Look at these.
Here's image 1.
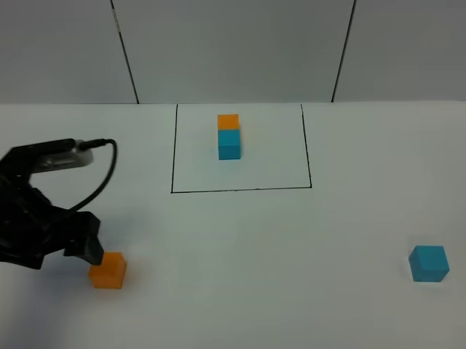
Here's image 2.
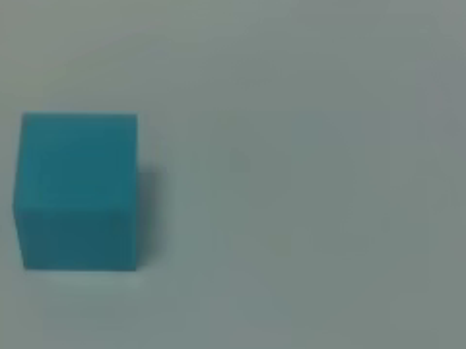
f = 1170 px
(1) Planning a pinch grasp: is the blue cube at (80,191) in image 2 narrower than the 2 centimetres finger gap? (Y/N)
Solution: N.
